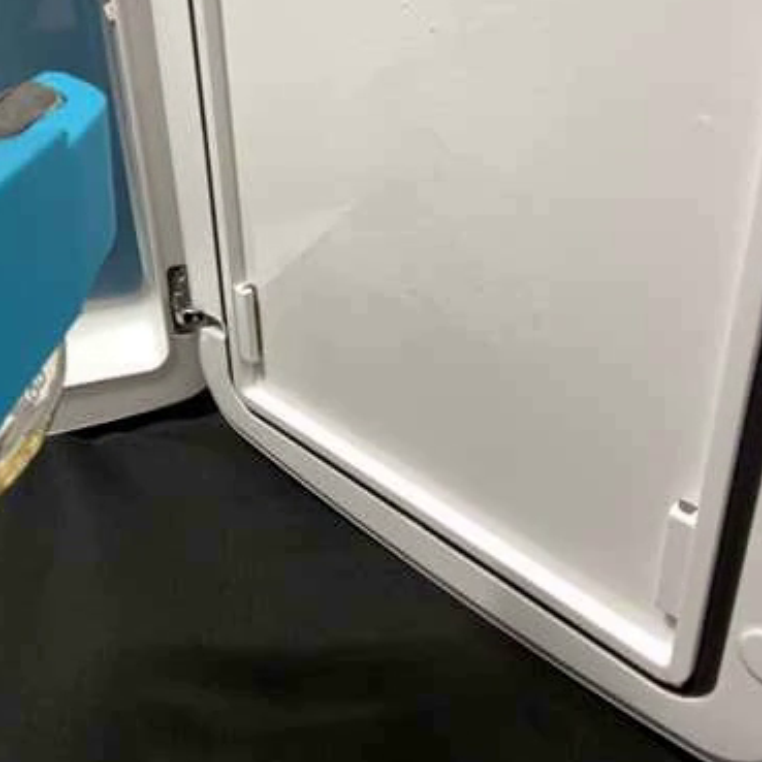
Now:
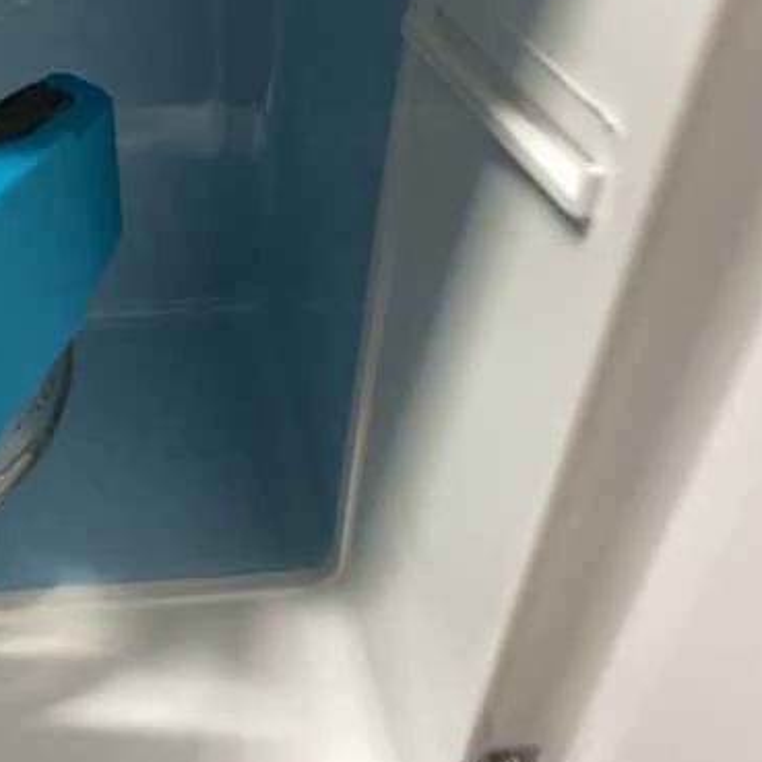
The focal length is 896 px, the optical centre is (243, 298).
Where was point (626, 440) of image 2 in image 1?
[150, 97]
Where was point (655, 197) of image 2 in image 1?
[121, 6]
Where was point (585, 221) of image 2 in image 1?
[115, 23]
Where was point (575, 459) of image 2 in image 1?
[137, 108]
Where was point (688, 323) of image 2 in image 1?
[147, 47]
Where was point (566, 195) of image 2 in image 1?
[109, 16]
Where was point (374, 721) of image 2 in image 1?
[152, 321]
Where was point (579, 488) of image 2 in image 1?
[145, 122]
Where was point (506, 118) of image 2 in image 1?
[104, 5]
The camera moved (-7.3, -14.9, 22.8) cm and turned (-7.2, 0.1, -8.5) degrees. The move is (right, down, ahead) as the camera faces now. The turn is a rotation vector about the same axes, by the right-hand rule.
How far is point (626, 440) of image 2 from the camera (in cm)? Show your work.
Same point in image 1: (150, 97)
Lens distortion: small
Without the rotation = (150, 97) rotated by (7.2, -0.1, 8.5) degrees = (185, -37)
Parallax in y = -37 - 440 = -477 px
Pixels from centre = -37 - 298 = -335 px
Depth = (focal length × move down - pixels from centre × move ahead) / parallax = (896 × (-14.9) - (-335) × 22.8) / (-477) = (-13350.4 - (-7638)) / (-477) = -5712.4 / (-477) = 12.0 cm
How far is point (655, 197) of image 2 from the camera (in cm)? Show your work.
Same point in image 1: (121, 6)
Lens distortion: small
Without the rotation = (121, 6) rotated by (7.2, -0.1, 8.5) degrees = (168, -140)
Parallax in x = 168 - 655 = -487 px
Pixels from centre = 168 - 243 = -75 px
Depth = (focal length × move right - pixels from centre × move ahead) / parallax = (896 × (-7.3) - (-75) × 22.8) / (-487) = (-6540.8 - (-1710)) / (-487) = -4830.8 / (-487) = 9.9 cm
